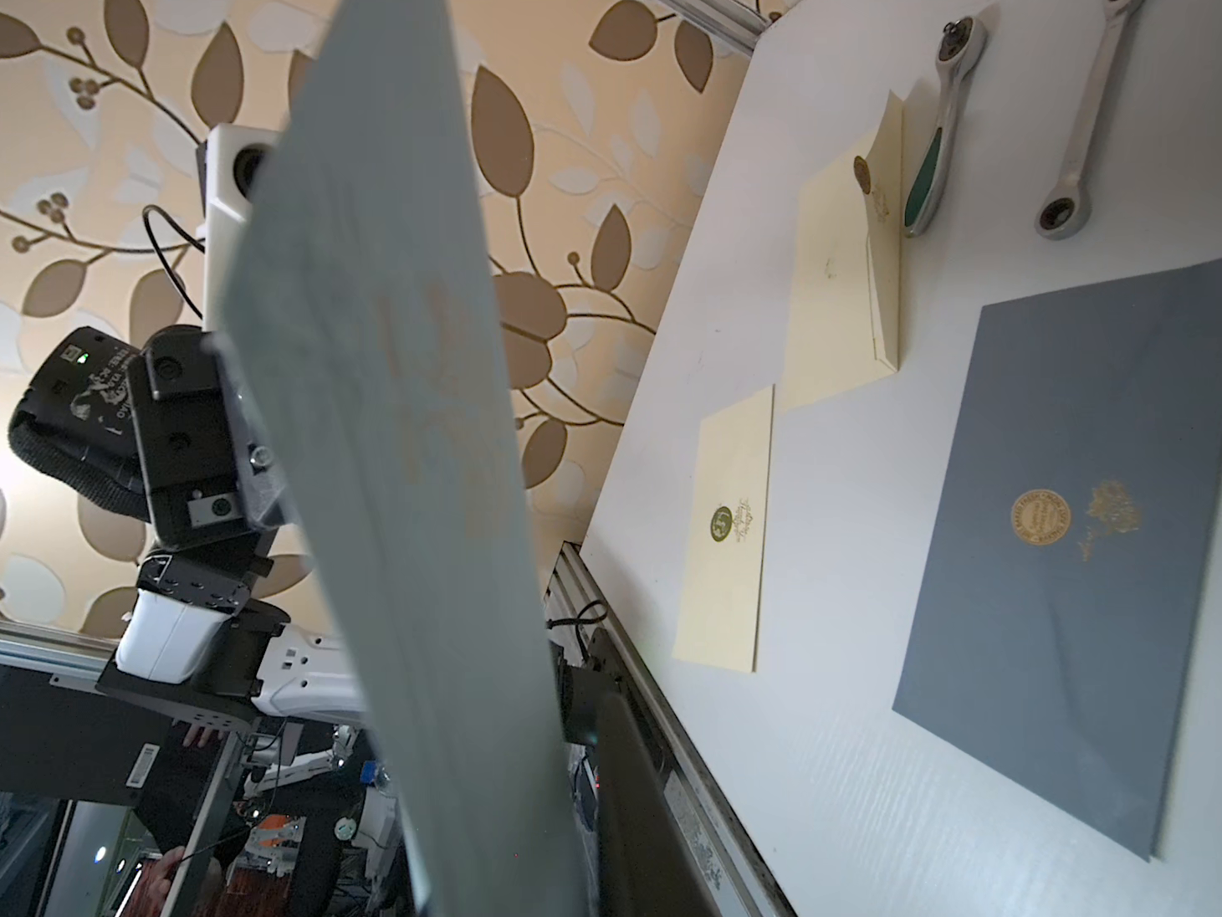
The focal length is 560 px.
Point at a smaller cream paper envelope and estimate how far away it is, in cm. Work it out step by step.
Pixel: (716, 638)
Edge pixels: (713, 665), (733, 405)
Span in pixels = √((733 − 713)² + (665 − 405)²) = 261 px
True span ≈ 21.9 cm
Depth = focal length × true span / span in pixels = 560 × 21.9 / 261 = 47.0 cm
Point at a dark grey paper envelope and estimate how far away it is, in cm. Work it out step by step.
Pixel: (1050, 642)
Edge pixels: (1023, 785), (1113, 281)
Span in pixels = √((1113 − 1023)² + (785 − 281)²) = 512 px
True span ≈ 21.7 cm
Depth = focal length × true span / span in pixels = 560 × 21.7 / 512 = 23.7 cm
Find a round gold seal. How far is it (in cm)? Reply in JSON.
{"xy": [1040, 516], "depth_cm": 26.7}
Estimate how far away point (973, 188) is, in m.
0.356
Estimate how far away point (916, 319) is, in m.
0.367
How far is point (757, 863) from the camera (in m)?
0.366
